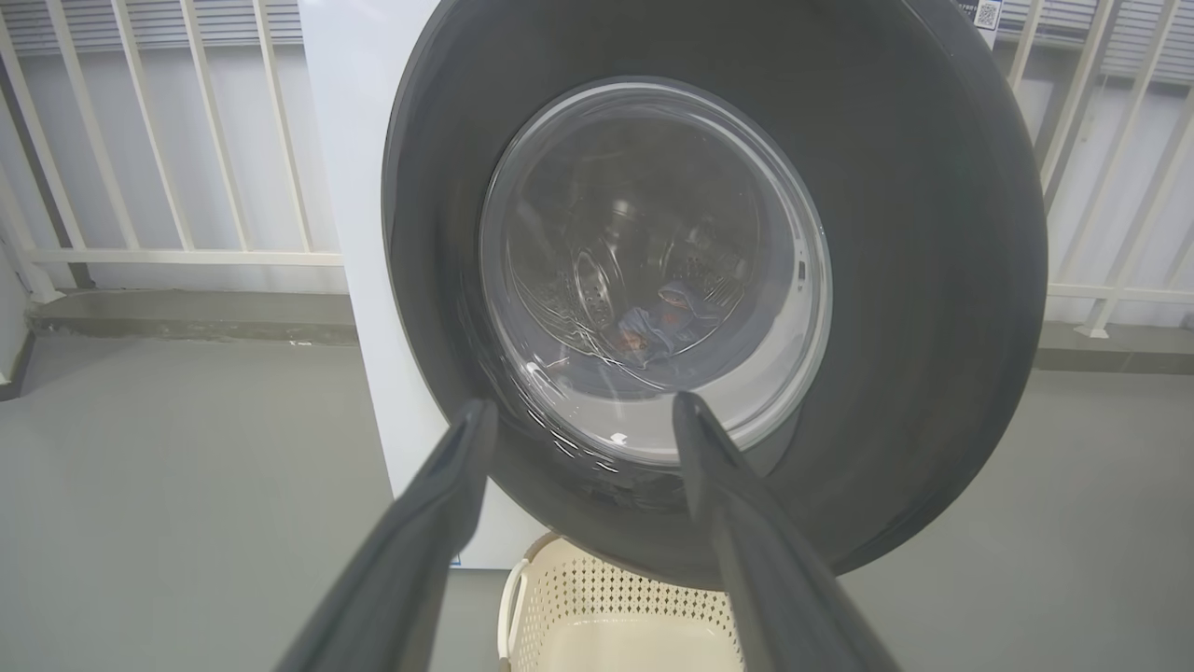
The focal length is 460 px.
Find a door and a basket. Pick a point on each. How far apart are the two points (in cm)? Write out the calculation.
Door: pixel (932, 280), depth ≈ 24.4 cm
Basket: pixel (597, 607), depth ≈ 62.2 cm
Difference across the image ≈ 42.4 cm
Depth difference = 62.2 - 24.4 = 37.8 cm
Straight-line distance = √(difference across the image² + depth difference²) = √(42.4² + 37.8²) = 56.8 cm
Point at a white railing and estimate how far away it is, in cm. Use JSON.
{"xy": [140, 252], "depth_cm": 138.3}
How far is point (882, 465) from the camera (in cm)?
29.0
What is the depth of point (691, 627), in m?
0.618
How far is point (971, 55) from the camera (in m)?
0.197
